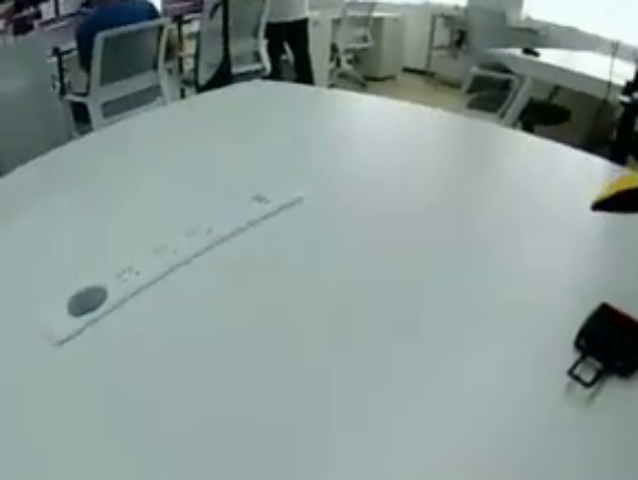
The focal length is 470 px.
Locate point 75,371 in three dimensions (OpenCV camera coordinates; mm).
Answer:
(-186, 85, 305)

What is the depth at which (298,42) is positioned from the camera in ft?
10.072

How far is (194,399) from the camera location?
27.8 cm

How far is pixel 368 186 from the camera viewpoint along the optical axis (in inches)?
20.87

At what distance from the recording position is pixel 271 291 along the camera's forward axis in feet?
1.203

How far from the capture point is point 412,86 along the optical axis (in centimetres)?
406.8

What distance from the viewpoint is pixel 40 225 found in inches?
20.40

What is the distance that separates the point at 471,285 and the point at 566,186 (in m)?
0.285

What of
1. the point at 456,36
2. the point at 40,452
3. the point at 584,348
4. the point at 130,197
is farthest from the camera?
the point at 456,36

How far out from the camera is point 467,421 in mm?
248

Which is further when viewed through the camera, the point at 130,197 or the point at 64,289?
the point at 130,197

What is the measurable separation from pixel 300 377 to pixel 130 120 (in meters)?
0.794

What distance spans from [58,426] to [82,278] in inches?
6.88

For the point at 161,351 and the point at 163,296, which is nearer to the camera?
the point at 161,351

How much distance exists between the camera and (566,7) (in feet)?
11.147

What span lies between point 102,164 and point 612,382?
2.354 ft

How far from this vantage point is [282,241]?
1.418ft

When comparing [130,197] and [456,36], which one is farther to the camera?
[456,36]

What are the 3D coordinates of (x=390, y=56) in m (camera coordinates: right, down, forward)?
(0.613, -1.826, 4.308)

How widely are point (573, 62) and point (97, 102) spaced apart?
84.08 inches

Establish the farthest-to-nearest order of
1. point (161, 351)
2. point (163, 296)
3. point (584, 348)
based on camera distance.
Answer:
point (163, 296), point (161, 351), point (584, 348)

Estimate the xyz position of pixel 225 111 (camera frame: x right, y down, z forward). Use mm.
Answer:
(-184, -247, 857)

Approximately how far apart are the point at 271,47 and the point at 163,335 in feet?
10.124
